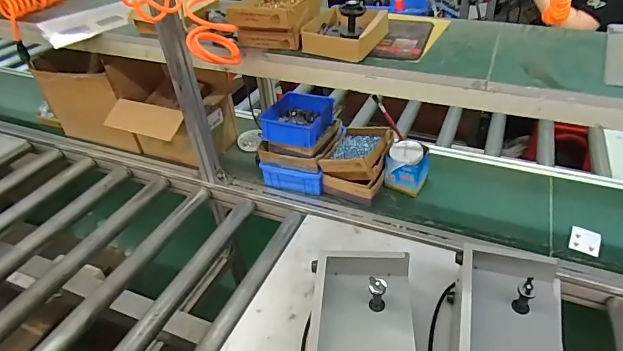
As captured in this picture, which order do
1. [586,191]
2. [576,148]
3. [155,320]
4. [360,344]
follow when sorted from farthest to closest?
[576,148] → [586,191] → [155,320] → [360,344]

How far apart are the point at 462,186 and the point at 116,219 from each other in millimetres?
941

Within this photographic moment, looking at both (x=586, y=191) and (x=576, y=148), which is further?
(x=576, y=148)

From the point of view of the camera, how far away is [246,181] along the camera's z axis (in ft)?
3.914

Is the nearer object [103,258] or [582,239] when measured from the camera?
[582,239]

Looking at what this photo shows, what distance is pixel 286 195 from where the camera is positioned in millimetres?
1134

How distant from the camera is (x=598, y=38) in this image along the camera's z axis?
0.817 metres

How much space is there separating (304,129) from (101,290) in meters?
0.591

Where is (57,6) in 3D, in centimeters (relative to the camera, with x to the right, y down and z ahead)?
(-74.8, -49.8, 125.4)

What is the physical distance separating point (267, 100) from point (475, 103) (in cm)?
76.0

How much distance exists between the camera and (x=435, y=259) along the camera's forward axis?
0.876m

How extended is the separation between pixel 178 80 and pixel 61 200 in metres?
0.672

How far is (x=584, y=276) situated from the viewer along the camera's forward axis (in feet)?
2.859

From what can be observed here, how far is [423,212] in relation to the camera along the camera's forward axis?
1.037m

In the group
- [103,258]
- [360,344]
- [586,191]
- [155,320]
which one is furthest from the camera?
[103,258]

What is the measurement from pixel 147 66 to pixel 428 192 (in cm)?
88.7

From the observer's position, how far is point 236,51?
0.825 meters

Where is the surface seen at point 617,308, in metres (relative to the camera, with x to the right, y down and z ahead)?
(0.626, 0.271, 0.817)

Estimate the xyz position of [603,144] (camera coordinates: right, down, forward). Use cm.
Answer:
(87.6, -9.2, 119.1)

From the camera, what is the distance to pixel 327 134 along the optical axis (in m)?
1.120

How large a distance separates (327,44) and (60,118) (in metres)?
1.025

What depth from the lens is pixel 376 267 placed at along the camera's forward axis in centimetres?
78.5

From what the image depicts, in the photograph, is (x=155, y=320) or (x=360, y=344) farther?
(x=155, y=320)
